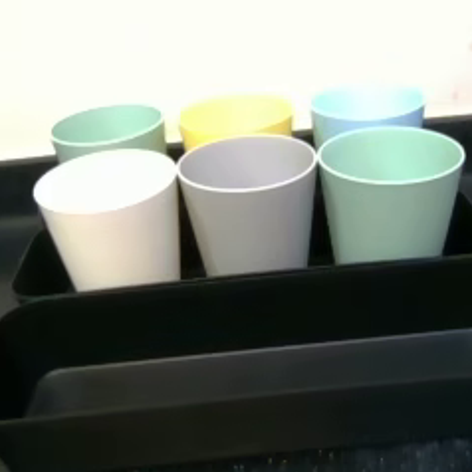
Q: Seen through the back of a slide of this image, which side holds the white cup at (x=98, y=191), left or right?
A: Right
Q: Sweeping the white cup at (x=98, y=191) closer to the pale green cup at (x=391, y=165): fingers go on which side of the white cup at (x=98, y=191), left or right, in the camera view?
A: Left
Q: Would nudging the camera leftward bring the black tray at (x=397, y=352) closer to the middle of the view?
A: No
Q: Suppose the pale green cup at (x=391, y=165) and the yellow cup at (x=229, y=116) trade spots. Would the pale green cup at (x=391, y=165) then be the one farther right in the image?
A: No
